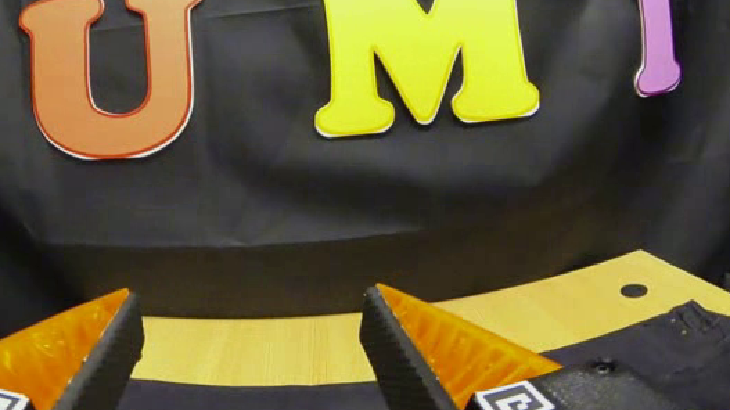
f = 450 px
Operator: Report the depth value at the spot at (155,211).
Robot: around 60.9cm
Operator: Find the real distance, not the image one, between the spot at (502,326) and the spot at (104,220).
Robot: around 62.6cm
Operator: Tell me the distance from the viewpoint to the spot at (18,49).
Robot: around 51.2cm
